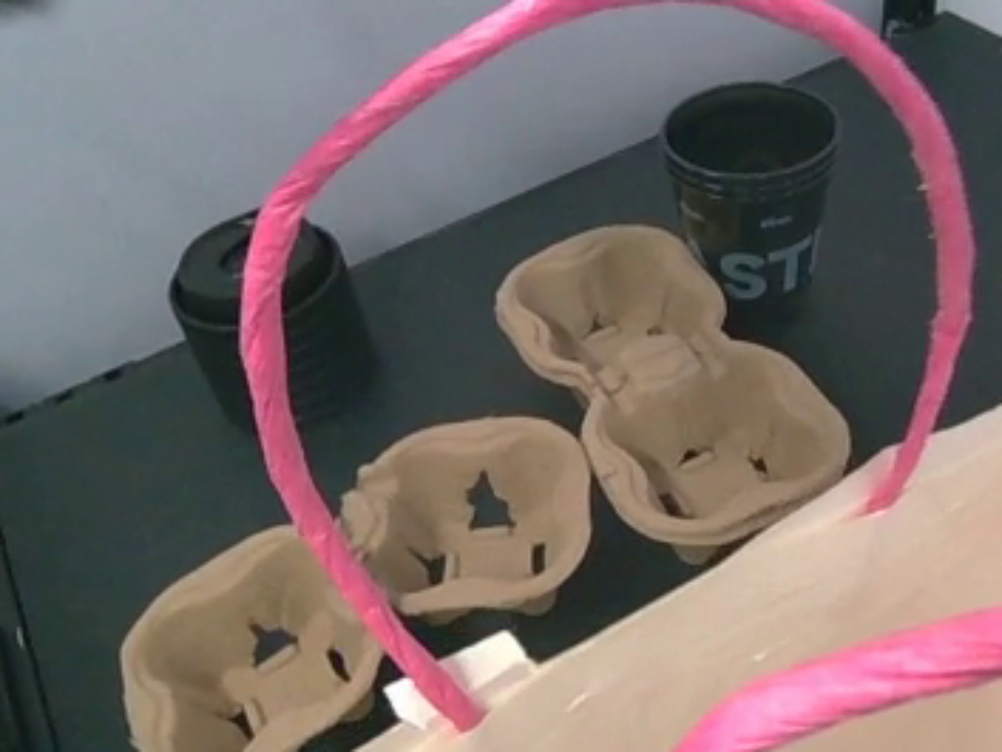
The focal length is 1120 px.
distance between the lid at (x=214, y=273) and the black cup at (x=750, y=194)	267 millimeters
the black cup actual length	108 millimeters
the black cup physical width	74 millimeters
